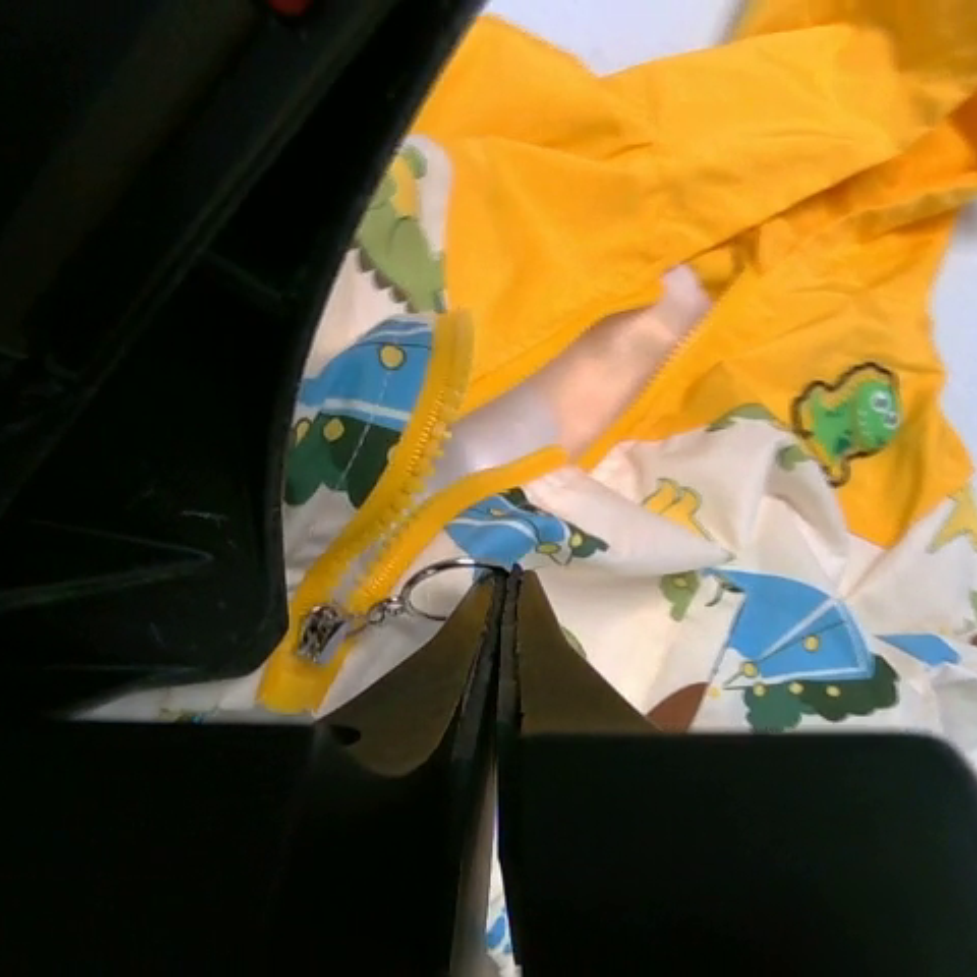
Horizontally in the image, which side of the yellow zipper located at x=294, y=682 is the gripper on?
Right
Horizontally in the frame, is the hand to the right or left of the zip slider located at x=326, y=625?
Right
